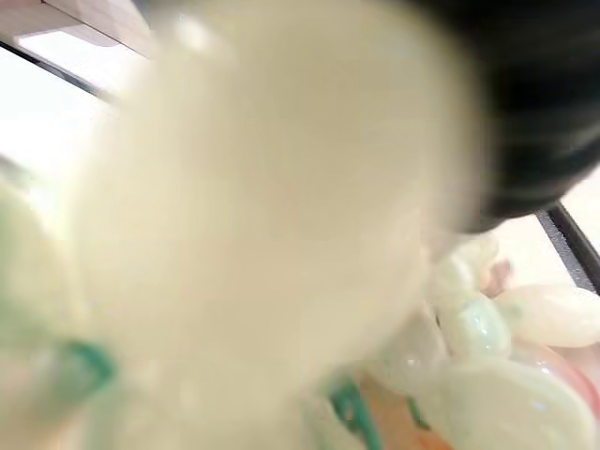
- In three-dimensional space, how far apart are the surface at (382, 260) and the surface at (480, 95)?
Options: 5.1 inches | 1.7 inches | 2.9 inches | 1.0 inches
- 1.7 inches
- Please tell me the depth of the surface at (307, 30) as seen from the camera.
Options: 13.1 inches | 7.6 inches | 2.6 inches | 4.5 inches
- 2.6 inches
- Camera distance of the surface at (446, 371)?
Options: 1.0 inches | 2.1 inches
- 2.1 inches
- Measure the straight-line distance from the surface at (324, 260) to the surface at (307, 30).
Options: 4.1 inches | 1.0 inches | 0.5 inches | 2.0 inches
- 2.0 inches
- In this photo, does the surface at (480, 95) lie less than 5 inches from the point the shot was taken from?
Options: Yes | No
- Yes
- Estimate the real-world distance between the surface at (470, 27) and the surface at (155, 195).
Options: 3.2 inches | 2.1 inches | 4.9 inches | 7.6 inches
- 3.2 inches
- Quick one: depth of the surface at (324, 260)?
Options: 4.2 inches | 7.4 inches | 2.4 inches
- 2.4 inches
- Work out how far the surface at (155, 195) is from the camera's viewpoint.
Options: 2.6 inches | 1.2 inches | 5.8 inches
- 2.6 inches
